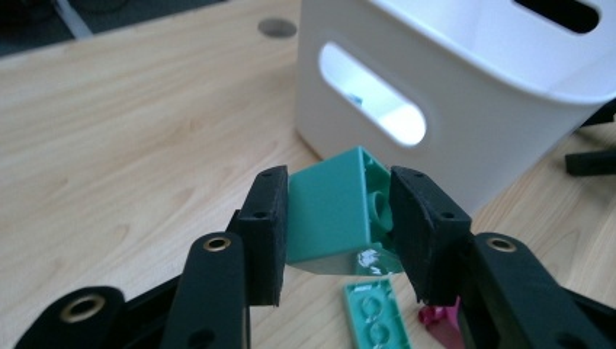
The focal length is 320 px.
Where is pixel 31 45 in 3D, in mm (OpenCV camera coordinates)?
(-1117, -521, 1263)

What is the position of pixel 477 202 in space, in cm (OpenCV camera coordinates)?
(9.7, 1.6, 18.1)

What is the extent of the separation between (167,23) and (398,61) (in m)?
0.331

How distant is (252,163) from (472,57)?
185mm

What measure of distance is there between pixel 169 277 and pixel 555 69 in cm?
39.2

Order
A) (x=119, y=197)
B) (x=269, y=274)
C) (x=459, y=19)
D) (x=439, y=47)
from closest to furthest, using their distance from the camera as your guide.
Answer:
(x=269, y=274) → (x=439, y=47) → (x=119, y=197) → (x=459, y=19)

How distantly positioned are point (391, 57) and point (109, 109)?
25.4 cm

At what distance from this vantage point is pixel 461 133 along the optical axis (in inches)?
5.75

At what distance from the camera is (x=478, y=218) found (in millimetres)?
263

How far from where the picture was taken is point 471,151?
149mm

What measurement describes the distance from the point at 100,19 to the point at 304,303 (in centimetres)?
175.0

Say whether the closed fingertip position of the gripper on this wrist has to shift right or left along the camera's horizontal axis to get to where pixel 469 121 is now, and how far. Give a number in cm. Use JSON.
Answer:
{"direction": "right", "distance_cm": 6.2}

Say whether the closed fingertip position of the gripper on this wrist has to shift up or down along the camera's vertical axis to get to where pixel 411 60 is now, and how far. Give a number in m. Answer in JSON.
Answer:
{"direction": "up", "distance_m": 0.061}

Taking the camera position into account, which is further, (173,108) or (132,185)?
(173,108)

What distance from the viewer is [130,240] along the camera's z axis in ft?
0.704

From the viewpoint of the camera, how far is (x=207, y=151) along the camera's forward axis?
268 millimetres

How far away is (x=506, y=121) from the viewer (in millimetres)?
129

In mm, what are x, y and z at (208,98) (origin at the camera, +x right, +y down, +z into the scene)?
(-97, -75, 307)

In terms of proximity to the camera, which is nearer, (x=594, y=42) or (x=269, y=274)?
(x=269, y=274)

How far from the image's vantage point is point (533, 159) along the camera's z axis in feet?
0.493

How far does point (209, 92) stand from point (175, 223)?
5.69 inches

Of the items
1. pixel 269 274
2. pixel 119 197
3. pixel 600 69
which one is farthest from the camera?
pixel 600 69

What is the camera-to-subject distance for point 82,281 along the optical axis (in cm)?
19.5

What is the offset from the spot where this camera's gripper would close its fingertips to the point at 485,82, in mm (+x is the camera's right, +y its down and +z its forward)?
(61, -44, 11)

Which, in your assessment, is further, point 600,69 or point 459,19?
point 459,19

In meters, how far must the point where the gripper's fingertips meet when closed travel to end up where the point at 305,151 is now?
0.171

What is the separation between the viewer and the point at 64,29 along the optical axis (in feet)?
4.437
